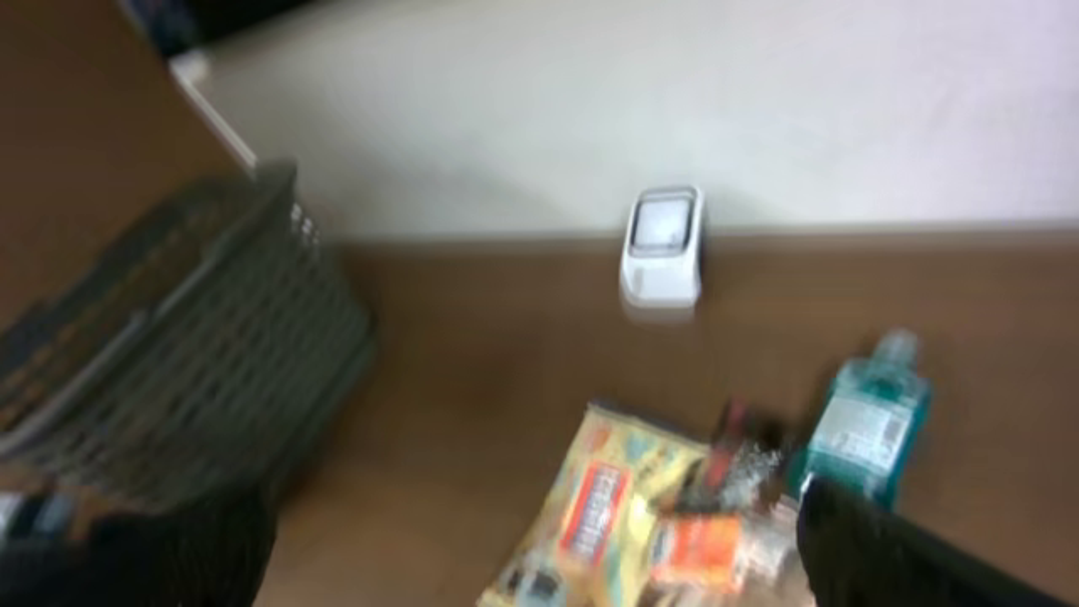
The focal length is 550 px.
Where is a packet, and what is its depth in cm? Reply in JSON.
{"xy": [579, 562], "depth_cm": 45.7}
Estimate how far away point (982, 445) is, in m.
0.434
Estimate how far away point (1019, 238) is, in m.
0.549
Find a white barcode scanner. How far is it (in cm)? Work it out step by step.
Position in the image: (665, 233)
Endpoints: (659, 310), (664, 187)
Size in the image = sqrt((664 - 659)^2 + (310 - 187)^2) = 123 px
Physical size: about 15.0 cm
Distance from the camera = focal length * physical size / size in the image = 550 * 15.0 / 123 = 67.1 cm
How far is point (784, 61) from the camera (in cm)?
53.9
